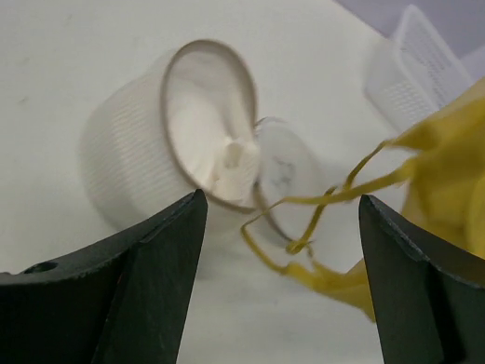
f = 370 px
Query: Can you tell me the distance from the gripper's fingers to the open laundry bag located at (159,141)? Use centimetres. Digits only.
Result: 11.7
